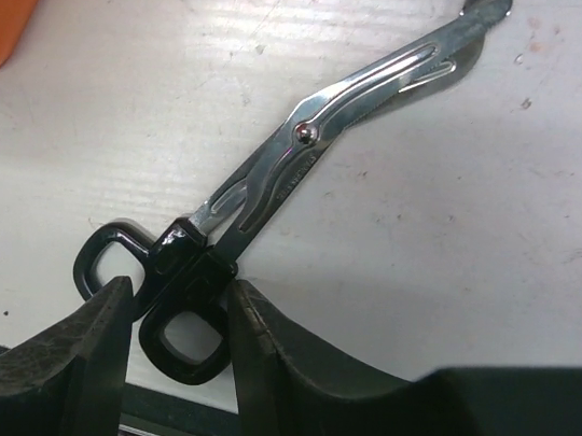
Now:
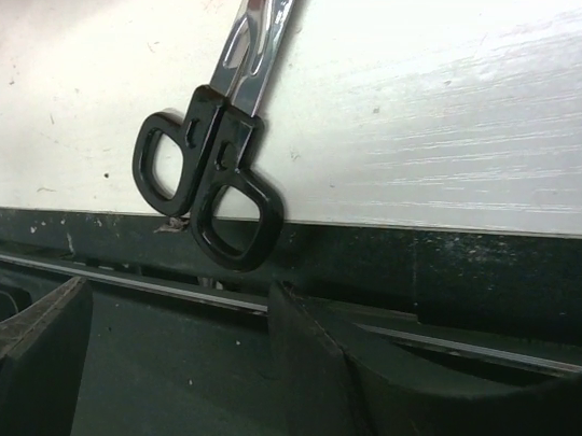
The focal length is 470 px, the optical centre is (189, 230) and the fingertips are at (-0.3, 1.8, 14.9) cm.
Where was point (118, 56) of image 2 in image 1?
[48, 210]
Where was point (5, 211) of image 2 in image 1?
out of view
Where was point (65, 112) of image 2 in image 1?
out of view
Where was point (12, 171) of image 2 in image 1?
out of view
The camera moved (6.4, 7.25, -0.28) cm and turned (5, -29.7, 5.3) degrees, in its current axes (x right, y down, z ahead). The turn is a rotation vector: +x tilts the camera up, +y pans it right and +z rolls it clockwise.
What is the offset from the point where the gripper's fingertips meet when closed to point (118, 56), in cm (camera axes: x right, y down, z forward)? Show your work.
Match in image 1: (48, 210)
Lens distortion: small
Corrected for the turn = (48, 210) rotated by (-5, 29.7, -5.3) degrees = (298, 253)
Parallax in y = 253 − 56 = 197 px
Pixels from centre = 253 − 230 = 23 px
Depth = (focal length × move down − pixels from centre × move ahead) ÷ parallax = (470 × 7.25 − 23 × (-0.28)) ÷ 197 = (3407.5 − (-6.44)) ÷ 197 = 3413.94 ÷ 197 = 17.3 cm
Right of the camera = (x − centre x) × depth ÷ focal length = (118 − 189) × 17.3 ÷ 470 = -2.6 cm
Down from the camera = (y − centre y) × depth ÷ focal length = (56 − 230) × 17.3 ÷ 470 = -6.4 cm
From the fingertips = (right, down, depth) − fingertips = (-2.6, -6.4, 17.3) − (-0.3, 1.8, 14.9) = (-2.3, -8.2, 2.4) cm
Would the fingertips close on that exact spot? no
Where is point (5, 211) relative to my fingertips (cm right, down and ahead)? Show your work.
Match in image 1: out of view, so can't triangulate
Depth ≈ 30.1 cm
Right of the camera = (x − centre x) × depth ÷ focal length = (5 − 189) × 30.1 ÷ 470 = -11.8 cm
Down from the camera = (y − centre y) × depth ÷ focal length = (211 − 230) × 30.1 ÷ 470 = -1.2 cm
From the fingertips = (right, down, depth) − fingertips = (-11.8, -1.2, 30.1) − (-0.3, 1.8, 14.9) = (-11.5, -3.0, 15.2) cm
Would the fingertips close on that exact spot? no
